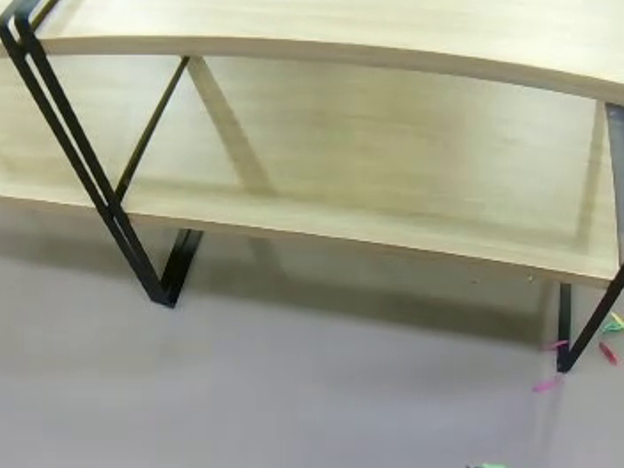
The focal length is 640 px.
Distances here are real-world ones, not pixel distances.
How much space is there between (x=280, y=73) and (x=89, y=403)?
0.36m

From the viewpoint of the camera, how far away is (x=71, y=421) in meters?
0.56

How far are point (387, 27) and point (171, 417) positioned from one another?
40.0 centimetres

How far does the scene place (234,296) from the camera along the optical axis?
0.63 m

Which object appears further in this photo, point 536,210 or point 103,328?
point 103,328

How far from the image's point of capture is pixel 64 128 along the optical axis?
0.42 metres

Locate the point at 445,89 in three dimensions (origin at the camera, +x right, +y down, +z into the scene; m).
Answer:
(0.118, -0.129, 0.555)

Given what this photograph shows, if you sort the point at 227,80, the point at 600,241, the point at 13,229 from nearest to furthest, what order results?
the point at 600,241, the point at 227,80, the point at 13,229

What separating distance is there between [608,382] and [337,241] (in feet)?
0.98

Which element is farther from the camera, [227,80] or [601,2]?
[227,80]

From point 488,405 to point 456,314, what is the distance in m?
0.10

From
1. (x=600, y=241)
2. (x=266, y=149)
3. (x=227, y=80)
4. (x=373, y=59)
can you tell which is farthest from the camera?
(x=227, y=80)

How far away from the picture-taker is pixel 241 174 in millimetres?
515

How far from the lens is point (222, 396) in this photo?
22.52 inches

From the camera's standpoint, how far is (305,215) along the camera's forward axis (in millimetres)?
485

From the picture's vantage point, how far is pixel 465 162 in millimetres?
505

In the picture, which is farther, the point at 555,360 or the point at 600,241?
the point at 555,360

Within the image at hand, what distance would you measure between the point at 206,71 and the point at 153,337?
0.26 metres

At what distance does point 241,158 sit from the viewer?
1.723 feet

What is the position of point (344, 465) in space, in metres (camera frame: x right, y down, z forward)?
(0.030, 0.198, 0.527)

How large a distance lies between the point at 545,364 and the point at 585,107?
9.35 inches

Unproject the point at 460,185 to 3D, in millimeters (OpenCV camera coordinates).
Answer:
(115, -39, 492)

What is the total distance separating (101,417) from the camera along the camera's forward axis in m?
0.57
